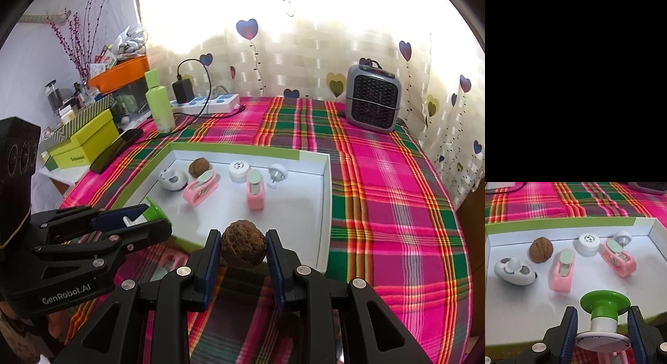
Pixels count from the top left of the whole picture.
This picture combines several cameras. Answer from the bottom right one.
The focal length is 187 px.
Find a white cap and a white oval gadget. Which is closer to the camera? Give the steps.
White cap: pixel (588, 244), depth: about 21.9 cm
White oval gadget: pixel (515, 272), depth: about 16.6 cm
Compare the depths: 16.6 < 21.9
Closer to the camera: white oval gadget
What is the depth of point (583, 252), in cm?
22.4
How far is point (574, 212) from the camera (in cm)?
29.3
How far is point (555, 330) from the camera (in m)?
0.092
